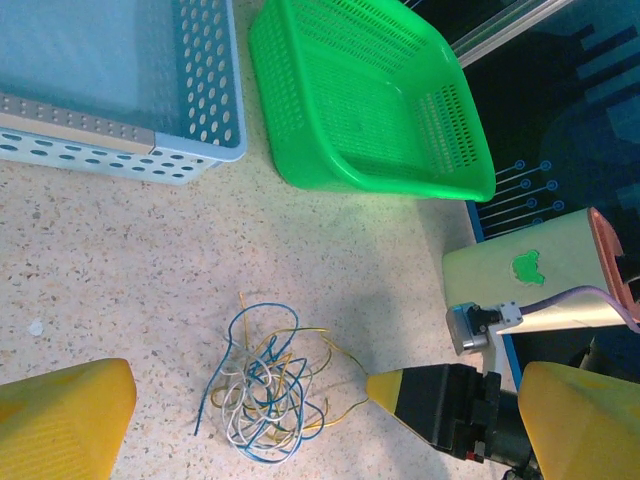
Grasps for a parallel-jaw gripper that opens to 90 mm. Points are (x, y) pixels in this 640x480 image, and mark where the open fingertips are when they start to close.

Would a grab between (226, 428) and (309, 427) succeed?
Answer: Yes

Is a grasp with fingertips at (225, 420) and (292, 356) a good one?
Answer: Yes

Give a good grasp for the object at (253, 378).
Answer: [[237, 367], [304, 438]]

